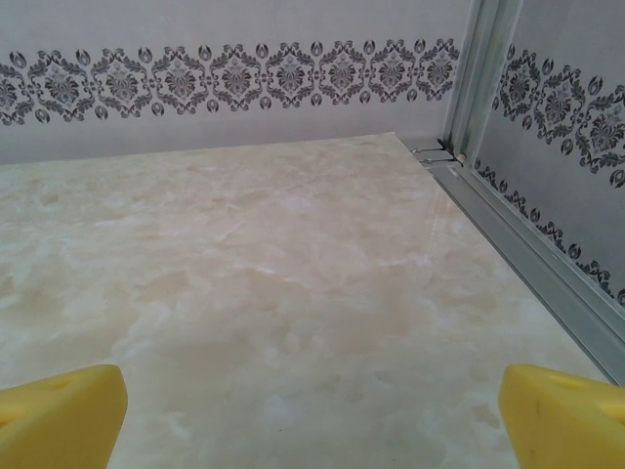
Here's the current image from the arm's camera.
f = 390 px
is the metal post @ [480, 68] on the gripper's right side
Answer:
yes
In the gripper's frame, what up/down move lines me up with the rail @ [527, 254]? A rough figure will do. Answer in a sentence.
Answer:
In the gripper's frame, the vertical correction needed to align with the rail @ [527, 254] is 7 centimetres down.
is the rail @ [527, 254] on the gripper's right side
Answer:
yes
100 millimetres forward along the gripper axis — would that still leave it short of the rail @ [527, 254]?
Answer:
yes
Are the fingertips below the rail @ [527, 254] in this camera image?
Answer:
Yes.
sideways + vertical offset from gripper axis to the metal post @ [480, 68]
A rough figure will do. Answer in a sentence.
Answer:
The alignment correction needed for the metal post @ [480, 68] in the gripper's own frame is 19 centimetres right and 6 centimetres up.
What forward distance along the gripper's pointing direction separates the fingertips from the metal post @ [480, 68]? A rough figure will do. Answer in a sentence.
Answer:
Depth-wise, along the approach, the metal post @ [480, 68] lies in front of the fingers by 40 centimetres.
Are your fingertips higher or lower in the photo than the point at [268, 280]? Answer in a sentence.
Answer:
The fingertips are lower in the photo.
